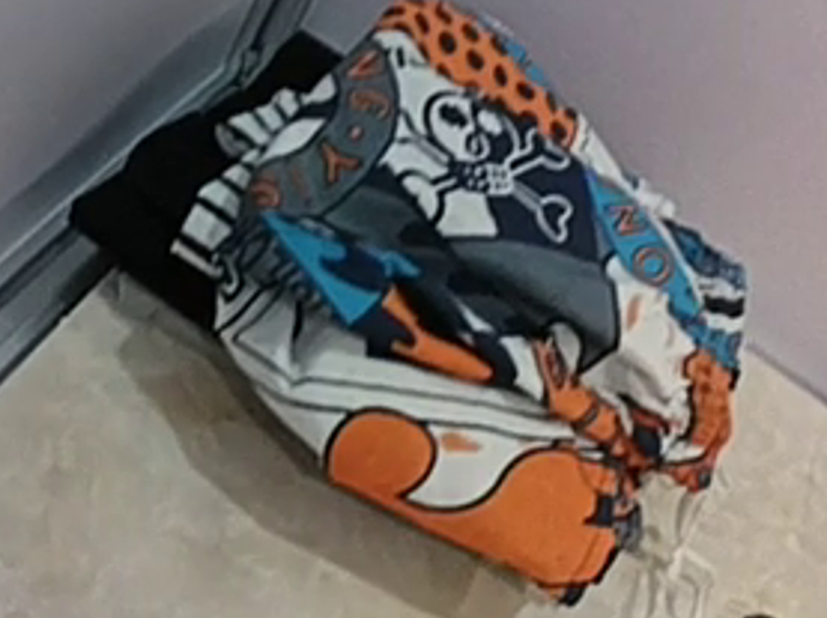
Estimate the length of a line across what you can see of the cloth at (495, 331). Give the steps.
True size ≈ 25.4 cm
Endpoints: (266, 102), (646, 482)
Size in pixels = √((646 - 266)² + (482 - 102)²) = 537 px
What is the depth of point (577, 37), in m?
0.627
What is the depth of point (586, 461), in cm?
41.2
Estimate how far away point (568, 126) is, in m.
0.557
